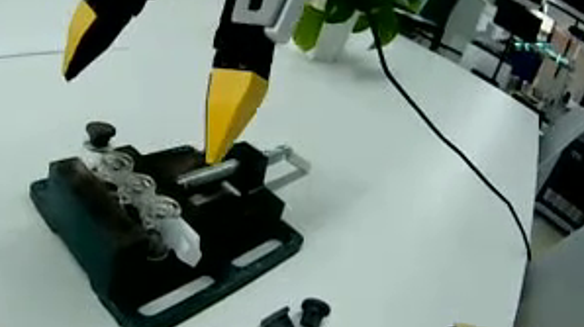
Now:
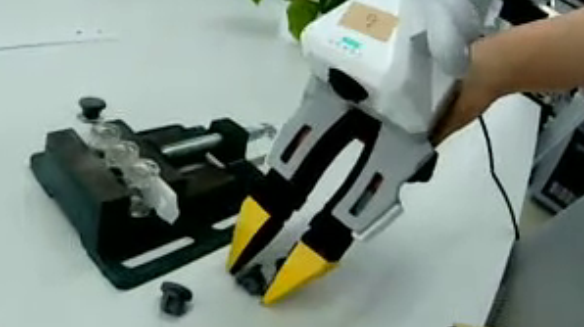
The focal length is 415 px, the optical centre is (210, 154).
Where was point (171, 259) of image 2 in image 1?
[191, 303]
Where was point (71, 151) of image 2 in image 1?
[78, 184]
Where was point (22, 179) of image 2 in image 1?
[22, 210]
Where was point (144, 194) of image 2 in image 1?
[162, 236]
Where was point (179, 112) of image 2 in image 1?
[186, 130]
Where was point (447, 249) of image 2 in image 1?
[464, 275]
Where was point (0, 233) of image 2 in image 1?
[1, 275]
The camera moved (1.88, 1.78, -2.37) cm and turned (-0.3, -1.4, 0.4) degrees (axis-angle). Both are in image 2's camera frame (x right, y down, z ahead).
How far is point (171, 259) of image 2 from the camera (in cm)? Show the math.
In image 1: (191, 303)
Lens distortion: too large to triangulate
Depth ≈ 24.5 cm
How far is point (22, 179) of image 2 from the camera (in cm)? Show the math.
In image 1: (22, 210)
Lens distortion: too large to triangulate
Depth ≈ 28.0 cm
